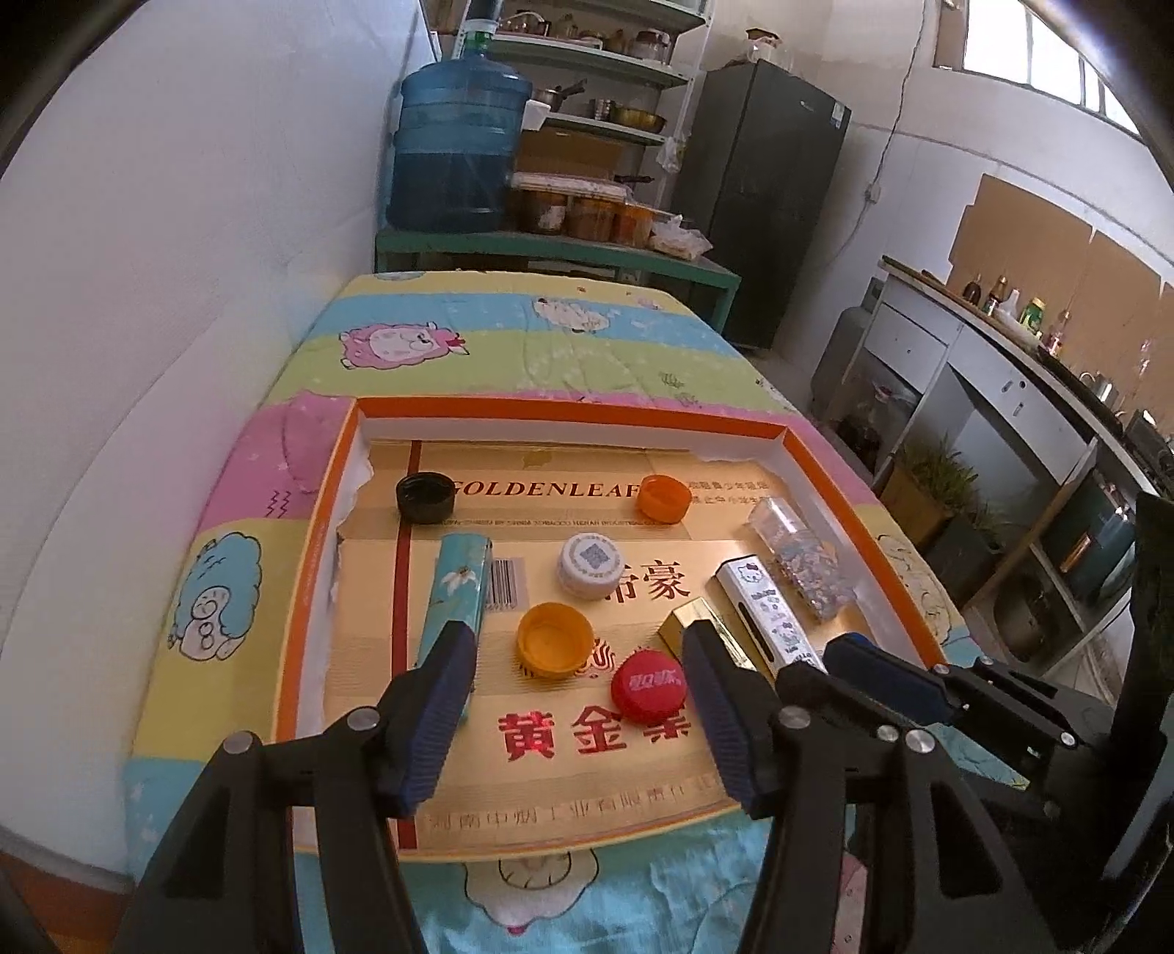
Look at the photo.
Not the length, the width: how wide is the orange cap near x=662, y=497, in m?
My estimate is 0.031 metres.

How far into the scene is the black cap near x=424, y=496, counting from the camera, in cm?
21.6 centimetres, roughly.

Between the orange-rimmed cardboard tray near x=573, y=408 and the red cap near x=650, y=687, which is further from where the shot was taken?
The orange-rimmed cardboard tray sits farther back.

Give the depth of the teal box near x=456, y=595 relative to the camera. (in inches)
The teal box near x=456, y=595 sits about 6.9 inches away.

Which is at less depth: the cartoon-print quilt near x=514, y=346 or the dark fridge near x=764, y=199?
It looks like the cartoon-print quilt is nearer.

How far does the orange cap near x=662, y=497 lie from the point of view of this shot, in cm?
25.0 centimetres, roughly.

